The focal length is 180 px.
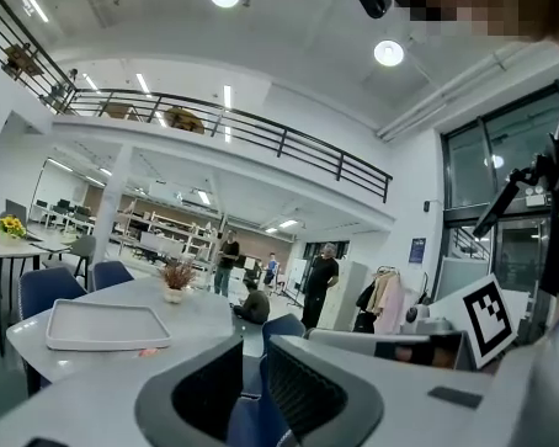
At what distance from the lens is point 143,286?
35.37 inches

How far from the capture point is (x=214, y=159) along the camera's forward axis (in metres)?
2.93

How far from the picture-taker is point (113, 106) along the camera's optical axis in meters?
2.76

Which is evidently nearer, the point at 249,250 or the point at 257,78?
the point at 257,78

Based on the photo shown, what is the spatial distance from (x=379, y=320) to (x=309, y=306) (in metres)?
1.26

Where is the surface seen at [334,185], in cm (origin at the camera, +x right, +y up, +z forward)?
(100.8, 70.8, 342.5)

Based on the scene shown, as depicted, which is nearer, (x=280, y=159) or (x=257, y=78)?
(x=280, y=159)

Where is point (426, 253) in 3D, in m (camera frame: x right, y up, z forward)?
(2.541, -0.433, 2.811)

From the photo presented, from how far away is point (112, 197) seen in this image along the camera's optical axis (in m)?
2.38

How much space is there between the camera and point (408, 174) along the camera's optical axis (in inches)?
146.70

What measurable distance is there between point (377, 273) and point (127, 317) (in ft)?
11.78

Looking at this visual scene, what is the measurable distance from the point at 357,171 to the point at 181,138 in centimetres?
351.2

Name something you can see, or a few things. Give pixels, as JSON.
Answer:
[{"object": "blue chair", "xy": [253, 432]}]

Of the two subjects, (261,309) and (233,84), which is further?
(233,84)

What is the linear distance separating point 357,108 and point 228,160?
3.33 meters

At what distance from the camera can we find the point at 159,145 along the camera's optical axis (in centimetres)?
271.1

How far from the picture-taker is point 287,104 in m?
3.84

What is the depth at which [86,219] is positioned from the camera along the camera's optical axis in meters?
4.17
